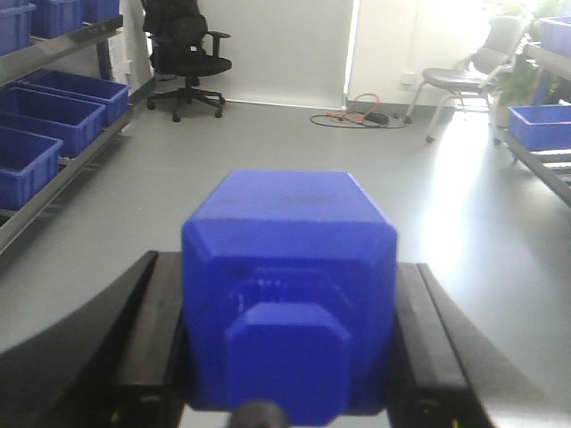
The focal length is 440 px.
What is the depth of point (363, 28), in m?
3.252
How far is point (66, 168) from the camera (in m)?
1.949
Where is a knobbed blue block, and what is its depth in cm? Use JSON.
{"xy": [290, 250], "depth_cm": 7.9}
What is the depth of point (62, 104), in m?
2.192
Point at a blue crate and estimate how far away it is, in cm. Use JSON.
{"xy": [28, 155], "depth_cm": 178.6}
